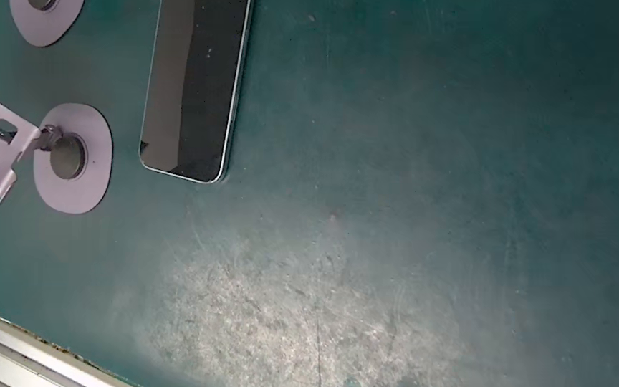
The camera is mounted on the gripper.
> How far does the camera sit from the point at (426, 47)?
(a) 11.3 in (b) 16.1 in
a
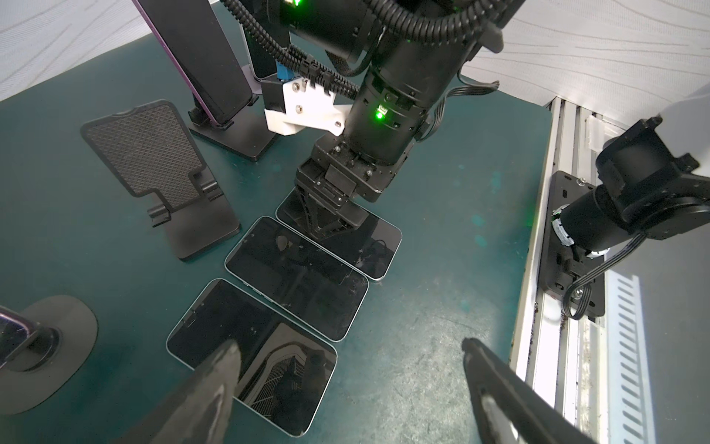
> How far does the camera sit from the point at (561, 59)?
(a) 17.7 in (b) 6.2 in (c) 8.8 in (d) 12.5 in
a
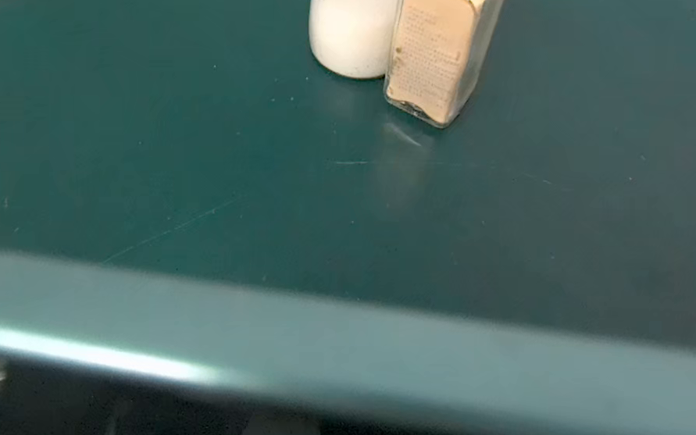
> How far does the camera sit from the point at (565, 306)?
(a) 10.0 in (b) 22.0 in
a
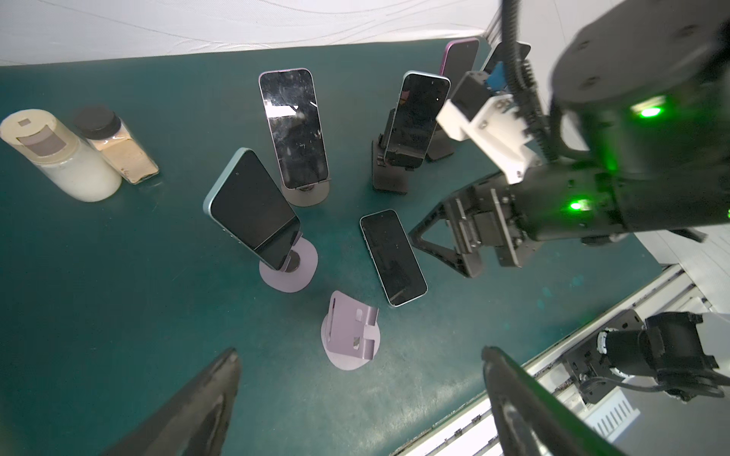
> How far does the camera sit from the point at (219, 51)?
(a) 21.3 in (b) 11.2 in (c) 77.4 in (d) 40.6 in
a
